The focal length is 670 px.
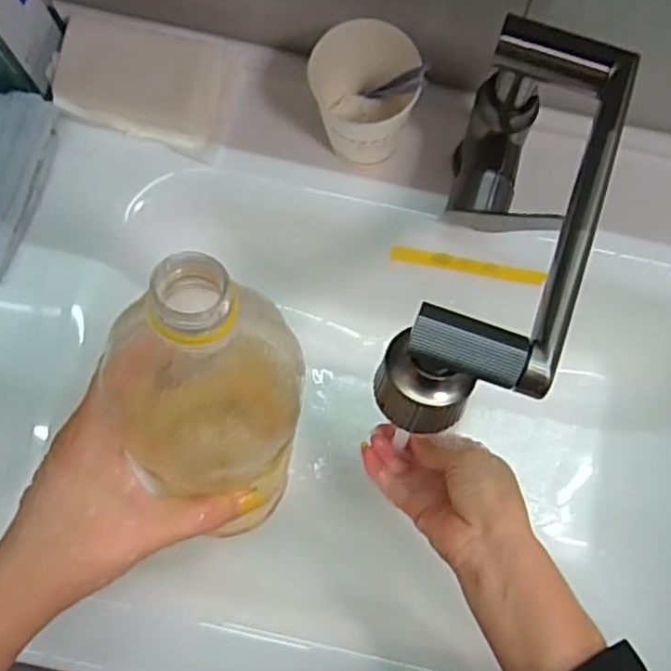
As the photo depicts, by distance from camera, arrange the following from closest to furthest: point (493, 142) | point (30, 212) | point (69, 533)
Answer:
point (69, 533) < point (493, 142) < point (30, 212)

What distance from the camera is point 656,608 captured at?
1.620ft

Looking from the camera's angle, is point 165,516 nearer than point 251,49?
Yes

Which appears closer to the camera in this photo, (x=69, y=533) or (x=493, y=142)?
(x=69, y=533)

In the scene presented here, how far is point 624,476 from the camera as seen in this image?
0.548 m

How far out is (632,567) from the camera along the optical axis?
51.9 centimetres

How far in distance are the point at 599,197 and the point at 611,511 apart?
12.42 inches

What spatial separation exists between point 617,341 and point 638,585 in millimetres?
204

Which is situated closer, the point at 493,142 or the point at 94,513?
the point at 94,513

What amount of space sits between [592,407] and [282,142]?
0.342m

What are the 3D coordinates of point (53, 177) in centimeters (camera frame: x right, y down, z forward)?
(-20.4, -11.3, 52.3)

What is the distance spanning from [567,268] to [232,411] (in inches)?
7.03

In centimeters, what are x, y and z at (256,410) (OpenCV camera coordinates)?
(-3.7, 3.8, 33.0)

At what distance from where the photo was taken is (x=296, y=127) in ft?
1.780

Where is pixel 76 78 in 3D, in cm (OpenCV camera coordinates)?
(-18.5, -18.3, 52.5)

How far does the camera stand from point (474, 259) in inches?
20.87

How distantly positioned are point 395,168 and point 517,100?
123 mm

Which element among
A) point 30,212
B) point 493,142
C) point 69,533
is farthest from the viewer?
point 30,212

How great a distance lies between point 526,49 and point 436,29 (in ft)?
0.624

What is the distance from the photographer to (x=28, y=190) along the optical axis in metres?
0.513

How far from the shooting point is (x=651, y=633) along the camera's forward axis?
1.600 ft

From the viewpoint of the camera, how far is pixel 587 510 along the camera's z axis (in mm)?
559

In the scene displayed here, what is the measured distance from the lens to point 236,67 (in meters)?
0.537
